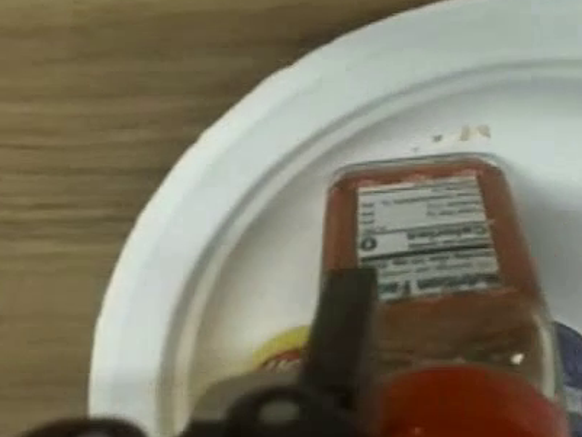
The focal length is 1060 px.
Now determine: the spot at pixel x=247, y=131 or the spot at pixel x=331, y=295, which is farther from the camera?
Answer: The spot at pixel x=247, y=131.
Now determine: the spot at pixel x=221, y=5 or the spot at pixel x=513, y=337, which is farther from the camera?
Answer: The spot at pixel x=221, y=5.
Give the depth of the spot at pixel x=240, y=41 relative to the camera.
Answer: 244 millimetres.
